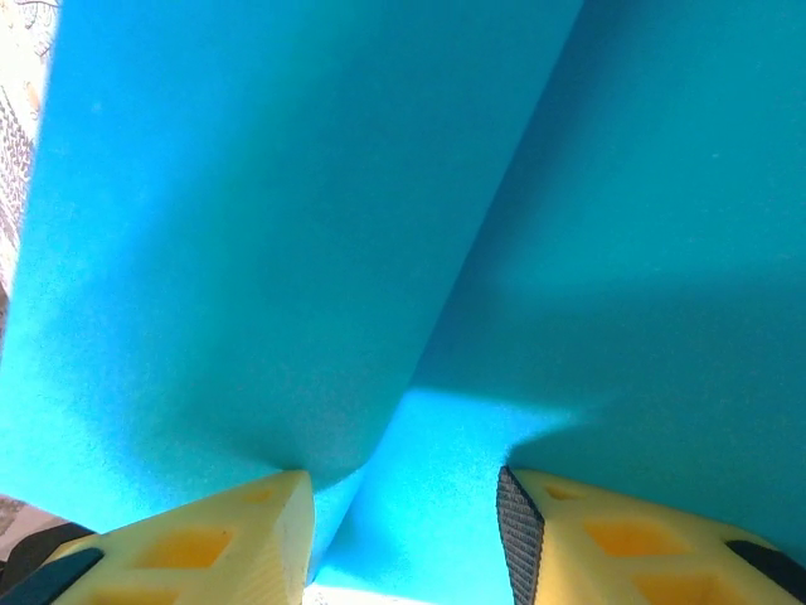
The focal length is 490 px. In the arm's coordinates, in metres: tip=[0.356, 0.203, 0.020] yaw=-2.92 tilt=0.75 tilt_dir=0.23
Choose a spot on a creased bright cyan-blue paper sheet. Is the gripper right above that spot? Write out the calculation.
Creased bright cyan-blue paper sheet: at (267, 177)
Going straight down, the gripper lands at: (433, 471)
Gap right in the picture ≈ -0.018 m
Gap up in the picture ≈ 0.058 m
Picture right, in the arm's axes = (cos(yaw), sin(yaw)) = (cos(-2.92), sin(-2.92)) = (-0.976, -0.220)
Picture up, in the arm's axes = (-sin(yaw), cos(yaw)) = (0.220, -0.976)
Move = gap right × picture right + gap up × picture up = -0.018 × (-0.976, -0.220) + 0.058 × (0.220, -0.976) = (0.030, -0.053) m
Target = tip + move = (0.356, 0.203) + (0.030, -0.053) = (0.386, 0.150) m
Distance to move = √(0.030² + (-0.053)²) = 0.061 m
Lined up (within 0.02 m)? 0.061 ≥ 0.02, so no
